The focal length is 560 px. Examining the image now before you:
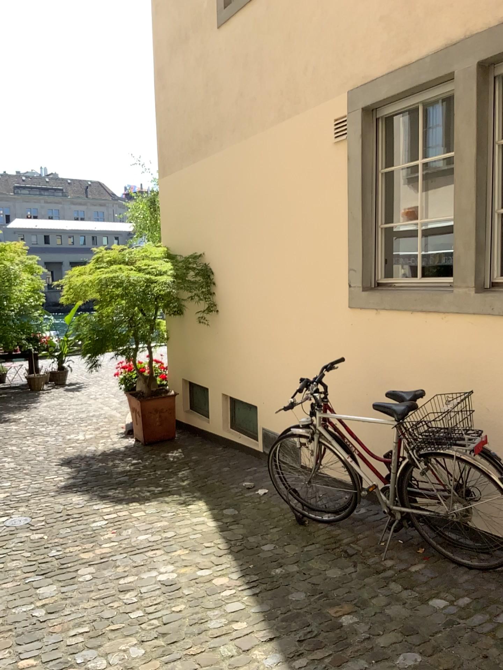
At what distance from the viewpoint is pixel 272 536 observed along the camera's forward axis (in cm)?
361

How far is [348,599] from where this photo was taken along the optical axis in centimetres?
277

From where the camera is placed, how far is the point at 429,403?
3525 millimetres

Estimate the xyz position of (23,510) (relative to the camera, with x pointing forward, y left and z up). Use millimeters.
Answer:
(4312, 1765, -1369)

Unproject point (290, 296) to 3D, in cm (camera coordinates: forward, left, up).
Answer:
(476, -33, 32)

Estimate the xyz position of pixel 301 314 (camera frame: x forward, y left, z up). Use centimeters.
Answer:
(466, -41, 16)

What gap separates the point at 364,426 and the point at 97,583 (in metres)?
2.08

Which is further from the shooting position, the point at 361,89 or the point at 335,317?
the point at 335,317

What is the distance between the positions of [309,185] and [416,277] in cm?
112

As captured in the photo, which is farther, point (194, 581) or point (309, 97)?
point (309, 97)

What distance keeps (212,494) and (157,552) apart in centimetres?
108

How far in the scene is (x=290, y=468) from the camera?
4.62 meters

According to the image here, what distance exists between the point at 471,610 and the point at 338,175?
3.01 metres

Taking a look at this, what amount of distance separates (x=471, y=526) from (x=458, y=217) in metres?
1.83

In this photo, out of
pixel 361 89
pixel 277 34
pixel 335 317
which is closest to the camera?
pixel 361 89

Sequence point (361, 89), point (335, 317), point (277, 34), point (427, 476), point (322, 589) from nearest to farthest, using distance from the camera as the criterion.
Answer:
point (322, 589) → point (427, 476) → point (361, 89) → point (335, 317) → point (277, 34)

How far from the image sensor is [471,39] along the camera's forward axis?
308 cm

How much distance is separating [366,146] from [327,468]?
249 cm

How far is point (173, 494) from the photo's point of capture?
178 inches

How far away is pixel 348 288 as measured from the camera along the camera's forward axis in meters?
4.09

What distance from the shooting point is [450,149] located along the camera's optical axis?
3.50m

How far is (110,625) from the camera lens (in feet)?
8.63

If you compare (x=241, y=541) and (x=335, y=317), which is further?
(x=335, y=317)
